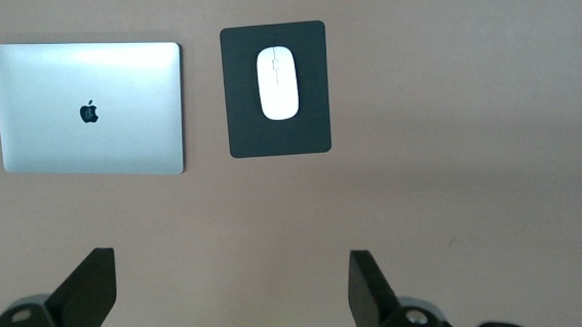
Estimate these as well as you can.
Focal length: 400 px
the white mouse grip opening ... 5.8 cm
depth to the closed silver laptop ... 64.1 cm
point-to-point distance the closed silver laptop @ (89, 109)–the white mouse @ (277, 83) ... 30.6 cm
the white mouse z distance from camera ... 60.5 cm
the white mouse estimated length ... 11.0 cm
